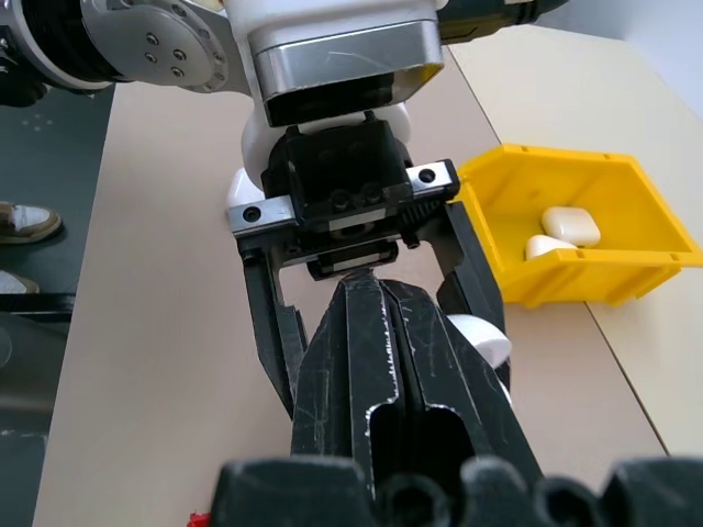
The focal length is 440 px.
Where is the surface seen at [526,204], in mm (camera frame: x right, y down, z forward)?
(160, -52, 384)

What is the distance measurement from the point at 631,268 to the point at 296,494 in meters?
0.336

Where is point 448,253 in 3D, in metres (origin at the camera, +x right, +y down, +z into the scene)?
(0.037, -0.004, 0.156)

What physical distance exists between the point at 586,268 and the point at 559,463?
0.420 ft

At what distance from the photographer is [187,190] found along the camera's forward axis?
0.331 m

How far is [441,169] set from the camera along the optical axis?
15.0 centimetres

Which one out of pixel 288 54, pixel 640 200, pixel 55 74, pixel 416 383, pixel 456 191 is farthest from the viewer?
pixel 640 200

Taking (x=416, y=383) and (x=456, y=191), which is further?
(x=456, y=191)

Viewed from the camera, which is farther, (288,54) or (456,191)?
(456,191)

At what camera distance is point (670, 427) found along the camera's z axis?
1.001ft

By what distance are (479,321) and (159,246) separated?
239 millimetres

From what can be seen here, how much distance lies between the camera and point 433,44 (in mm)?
93

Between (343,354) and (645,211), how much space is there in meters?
0.383

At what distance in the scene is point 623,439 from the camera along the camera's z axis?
29.2 centimetres

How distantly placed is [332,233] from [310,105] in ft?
0.159

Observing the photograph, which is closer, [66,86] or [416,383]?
[416,383]

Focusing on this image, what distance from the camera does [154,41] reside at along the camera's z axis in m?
0.193

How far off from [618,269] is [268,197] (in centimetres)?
26.6

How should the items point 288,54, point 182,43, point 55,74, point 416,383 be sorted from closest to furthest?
1. point 416,383
2. point 288,54
3. point 182,43
4. point 55,74

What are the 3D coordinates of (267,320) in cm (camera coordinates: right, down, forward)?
(-2.4, 1.7, 13.3)

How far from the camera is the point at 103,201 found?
305mm

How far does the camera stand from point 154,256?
0.292 metres

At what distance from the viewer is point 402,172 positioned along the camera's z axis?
142 mm
